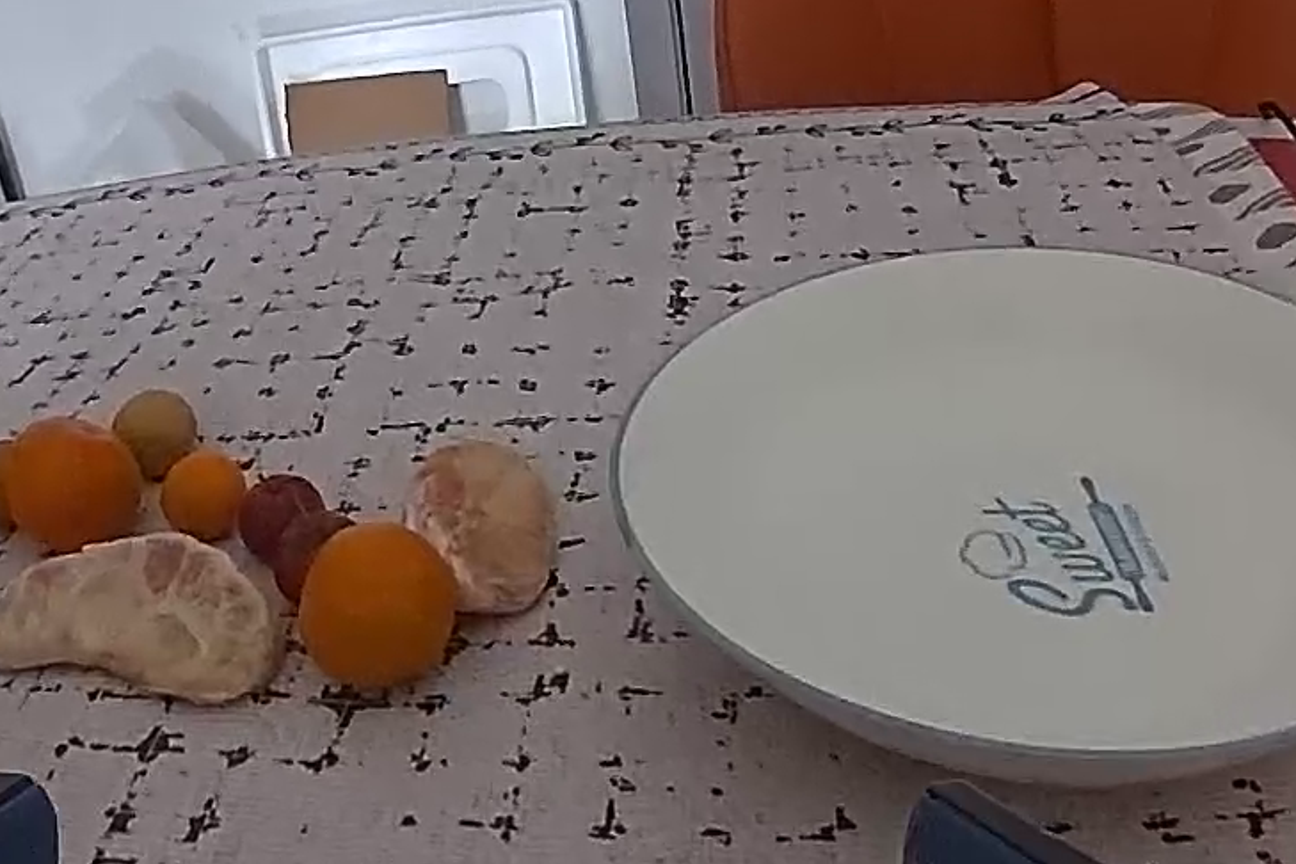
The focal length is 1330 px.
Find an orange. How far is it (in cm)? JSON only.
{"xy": [370, 608], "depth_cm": 29.4}
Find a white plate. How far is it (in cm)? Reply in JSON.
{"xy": [1081, 520], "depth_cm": 30.6}
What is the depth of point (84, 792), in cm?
28.9
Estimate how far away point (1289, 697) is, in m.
0.215
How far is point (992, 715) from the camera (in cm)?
25.7
